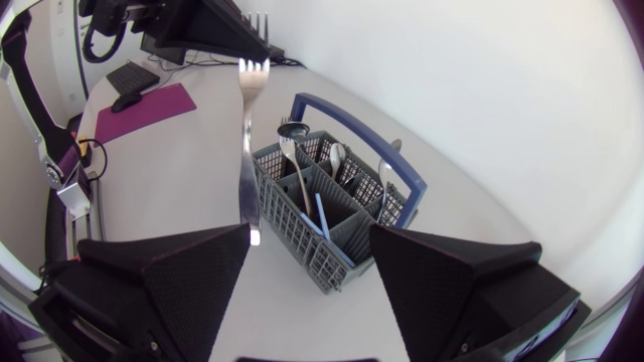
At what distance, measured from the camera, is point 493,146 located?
0.530 m

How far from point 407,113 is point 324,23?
0.515 metres

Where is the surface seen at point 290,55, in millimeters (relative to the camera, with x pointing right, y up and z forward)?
(-114, 578, 1060)

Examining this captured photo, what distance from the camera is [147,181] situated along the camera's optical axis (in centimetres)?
38.7

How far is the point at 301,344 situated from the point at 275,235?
18.5 cm

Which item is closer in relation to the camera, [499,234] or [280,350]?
[280,350]

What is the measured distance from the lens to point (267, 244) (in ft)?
1.163

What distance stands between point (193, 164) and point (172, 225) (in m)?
0.157

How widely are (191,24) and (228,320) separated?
0.337 m

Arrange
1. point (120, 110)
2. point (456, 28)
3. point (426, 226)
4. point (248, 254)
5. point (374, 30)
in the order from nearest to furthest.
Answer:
1. point (248, 254)
2. point (426, 226)
3. point (456, 28)
4. point (120, 110)
5. point (374, 30)

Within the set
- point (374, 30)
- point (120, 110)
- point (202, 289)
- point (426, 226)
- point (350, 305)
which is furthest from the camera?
point (374, 30)

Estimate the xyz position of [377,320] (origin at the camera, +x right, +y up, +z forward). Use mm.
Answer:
(99, -231, 285)

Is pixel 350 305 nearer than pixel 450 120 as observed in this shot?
Yes

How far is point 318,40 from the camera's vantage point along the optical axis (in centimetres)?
89.4

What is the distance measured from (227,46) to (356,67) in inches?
30.75

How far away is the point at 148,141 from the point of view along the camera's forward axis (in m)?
0.472

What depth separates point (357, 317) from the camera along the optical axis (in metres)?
0.287

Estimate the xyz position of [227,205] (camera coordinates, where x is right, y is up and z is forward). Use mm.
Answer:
(-154, -66, 394)

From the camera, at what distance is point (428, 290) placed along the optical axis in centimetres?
5.7

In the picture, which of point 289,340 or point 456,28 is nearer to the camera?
point 289,340

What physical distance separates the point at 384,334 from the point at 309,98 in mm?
361

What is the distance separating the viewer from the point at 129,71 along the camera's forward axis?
2.380ft

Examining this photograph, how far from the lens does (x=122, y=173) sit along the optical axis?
38.4 cm
